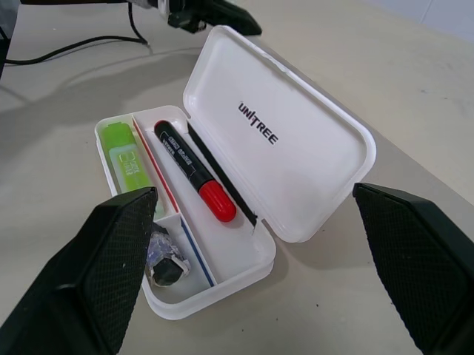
[request] Suppose the image is cut down the middle and the two halves trade places. Would the lime-green marker near <119, 143> then sit in the right-hand half? Answer in JSON.
[reply] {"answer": "yes"}
[request] From the camera's view, which way should the red marker near <208, 188> not be slid if it is meant to get closer to the lid sideways: right or left? Answer in JSON.
[reply] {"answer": "left"}
[request] To drag a cursor across this photo from the lid to the red marker near <208, 188>, which way would you move the mouse, left or right? Answer in JSON.
[reply] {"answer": "left"}
[request] To approach the lime-green marker near <119, 143>, should a gripper at the image's centre head left or right in the picture? Answer in JSON.
[reply] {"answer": "left"}
